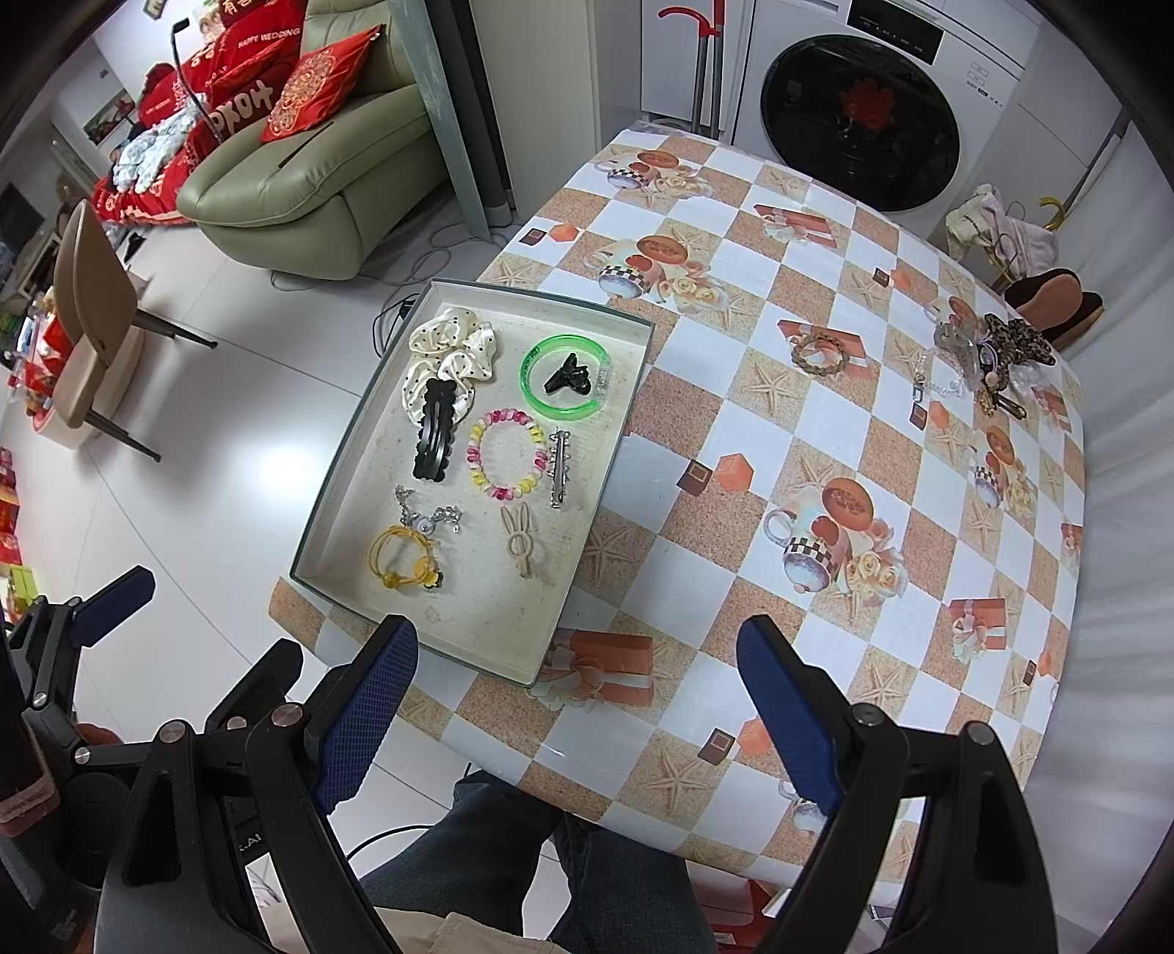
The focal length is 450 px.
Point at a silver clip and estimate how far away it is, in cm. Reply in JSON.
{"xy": [560, 442], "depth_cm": 34.4}
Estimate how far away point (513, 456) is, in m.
0.35
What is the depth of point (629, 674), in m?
0.31
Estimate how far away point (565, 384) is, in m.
0.36
